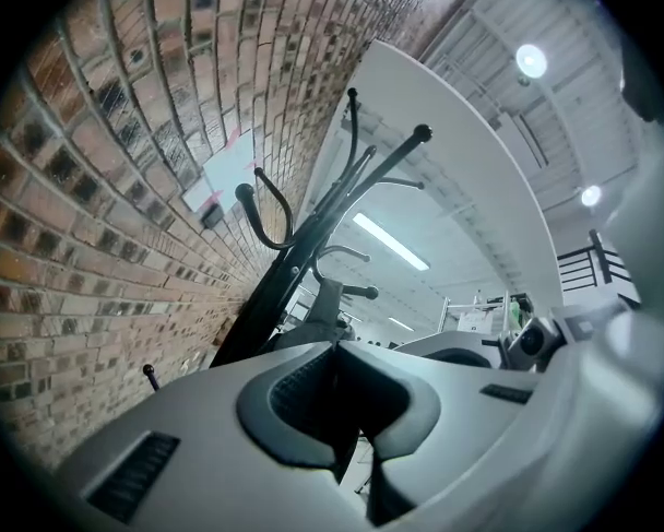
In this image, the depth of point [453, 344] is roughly 0.10 metres.
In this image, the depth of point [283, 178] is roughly 0.93 metres.
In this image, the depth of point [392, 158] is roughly 0.17 metres.
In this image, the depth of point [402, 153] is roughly 0.17 metres.
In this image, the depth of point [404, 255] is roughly 1.88 metres.
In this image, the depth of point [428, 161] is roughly 1.20 metres.
